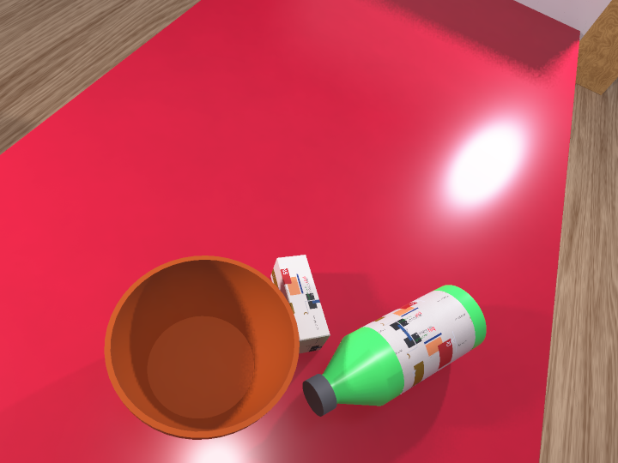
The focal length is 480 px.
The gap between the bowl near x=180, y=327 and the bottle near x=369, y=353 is 0.8 inches.
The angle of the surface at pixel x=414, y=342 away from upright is 82 degrees.
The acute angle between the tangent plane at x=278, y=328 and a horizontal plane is 73 degrees.
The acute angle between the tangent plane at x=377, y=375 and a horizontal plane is 38 degrees.
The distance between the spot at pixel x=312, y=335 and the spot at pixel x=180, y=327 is 4.5 inches.
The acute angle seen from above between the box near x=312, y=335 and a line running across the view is 74 degrees.
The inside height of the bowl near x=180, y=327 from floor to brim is 2.4 inches.
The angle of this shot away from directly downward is 37 degrees.
